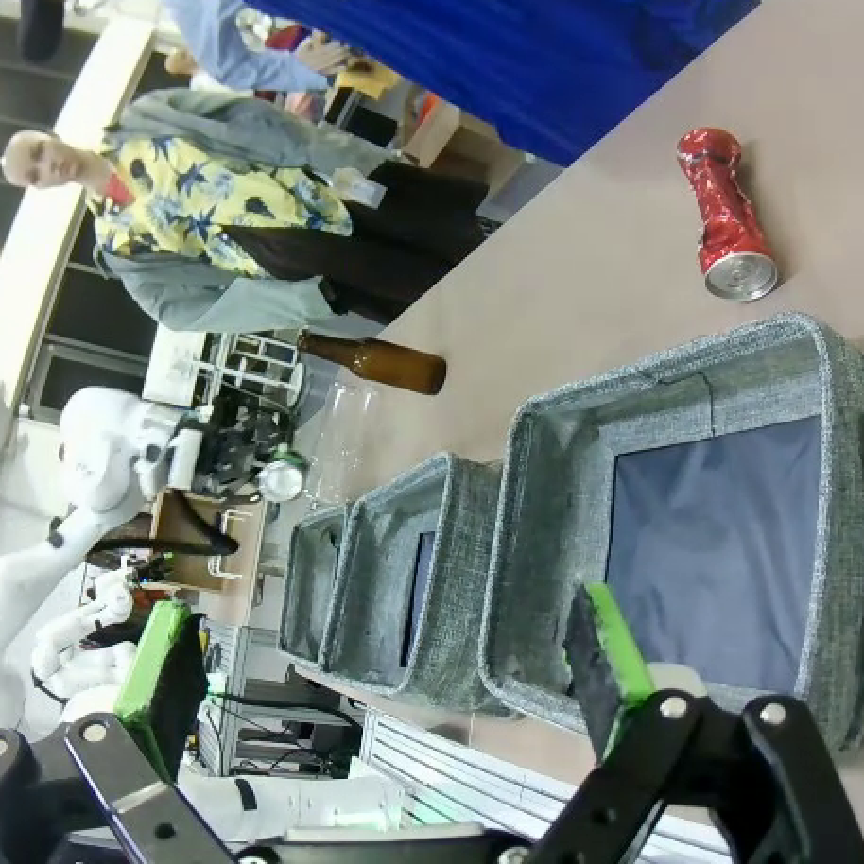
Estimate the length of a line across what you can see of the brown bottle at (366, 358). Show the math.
Real size ≈ 19.2 cm
Edges: (300, 340), (444, 379)
Apparent size = √((444 − 300)² + (379 − 340)²) = 149 px
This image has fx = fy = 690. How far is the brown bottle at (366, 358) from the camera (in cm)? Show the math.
Distance from the camera = focal length × real size / apparent size = 690 × 19.2 / 149 = 88.9 cm
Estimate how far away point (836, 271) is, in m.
0.346
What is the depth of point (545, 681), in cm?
49.4
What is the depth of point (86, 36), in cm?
471.5
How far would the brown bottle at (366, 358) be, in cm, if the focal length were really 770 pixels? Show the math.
Distance from the camera = focal length × real size / apparent size = 770 × 19.2 / 149 = 99.2 cm
